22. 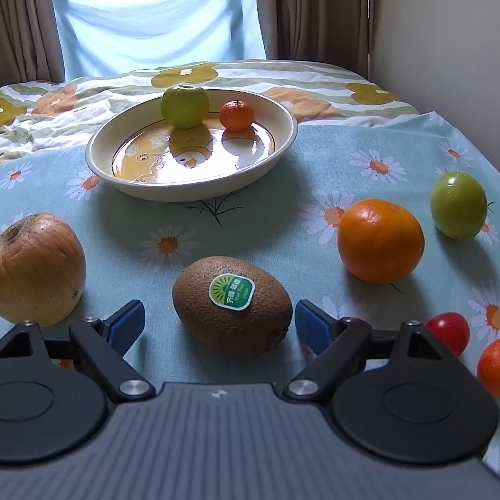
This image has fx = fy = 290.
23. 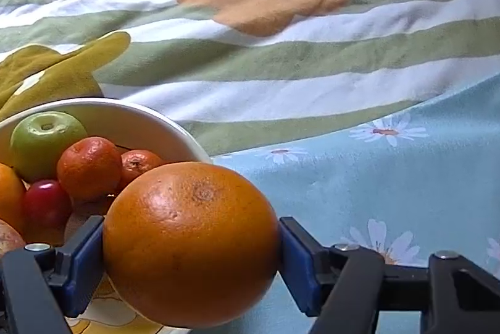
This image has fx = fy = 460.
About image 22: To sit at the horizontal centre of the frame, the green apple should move left.
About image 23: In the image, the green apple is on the left.
